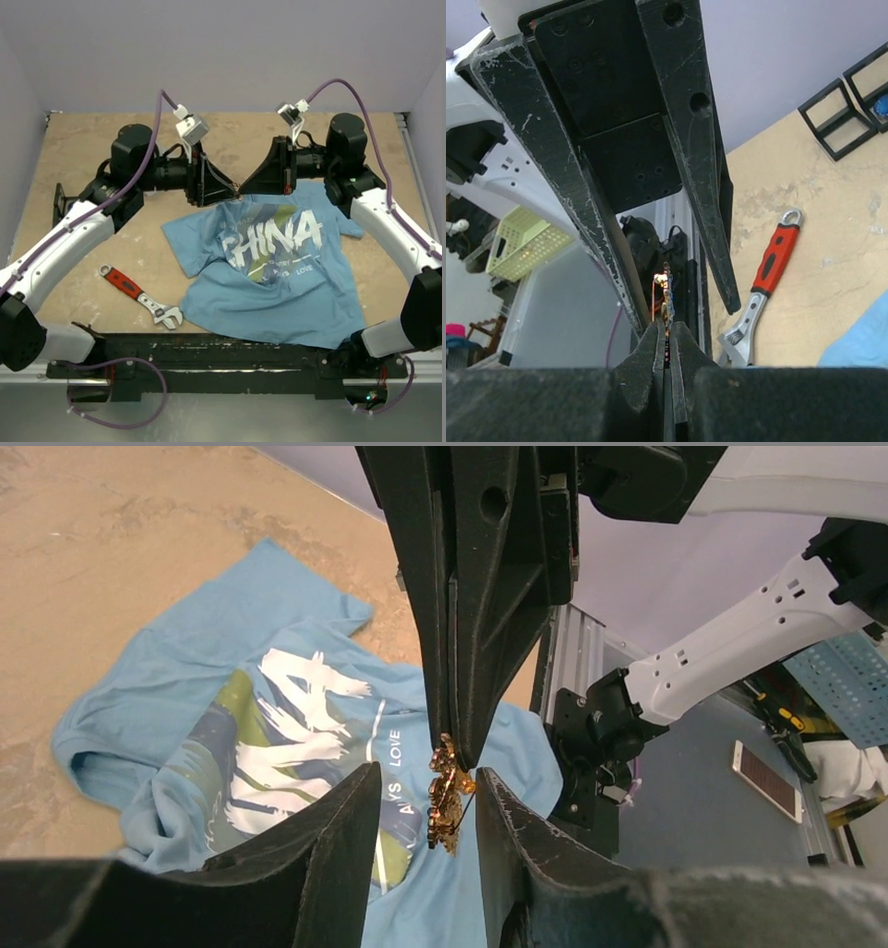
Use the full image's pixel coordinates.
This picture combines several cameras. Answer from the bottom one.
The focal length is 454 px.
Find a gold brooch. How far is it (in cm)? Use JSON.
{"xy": [449, 800], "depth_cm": 13.5}
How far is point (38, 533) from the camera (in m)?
0.443
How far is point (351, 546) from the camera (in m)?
0.627
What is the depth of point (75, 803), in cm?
34.9
